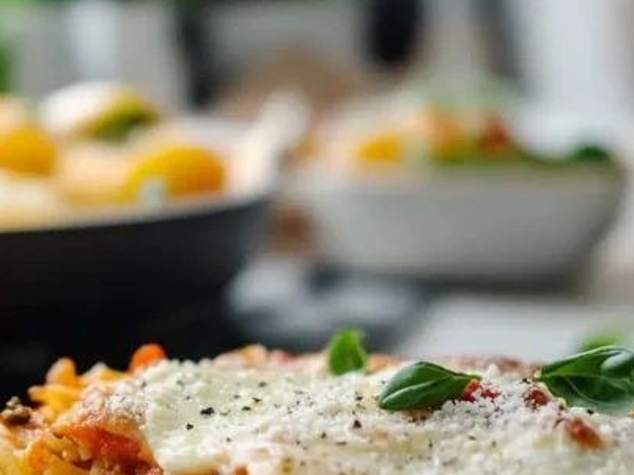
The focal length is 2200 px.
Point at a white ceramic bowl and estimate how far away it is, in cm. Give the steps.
Position in the image: (464, 220)
Endpoints: (310, 220), (619, 211)
Apparent span = √((619 - 310)² + (220 - 211)²) = 309 px
True span ≈ 15.5 cm
Distance = focal length × true span / apparent span = 2200 × 15.5 / 309 = 110.4 cm
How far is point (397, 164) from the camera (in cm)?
112.3
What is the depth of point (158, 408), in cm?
65.9
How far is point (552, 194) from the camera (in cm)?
109.3
